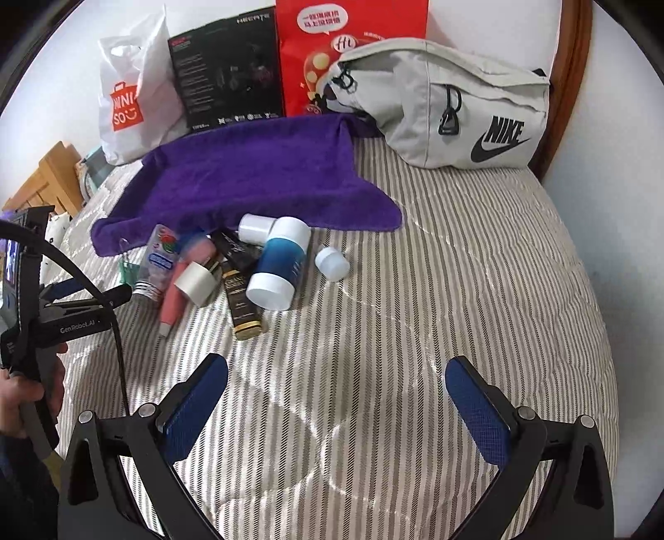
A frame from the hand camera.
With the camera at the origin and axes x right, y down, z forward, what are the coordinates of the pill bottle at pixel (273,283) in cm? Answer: -4.7, 0.1, 18.3
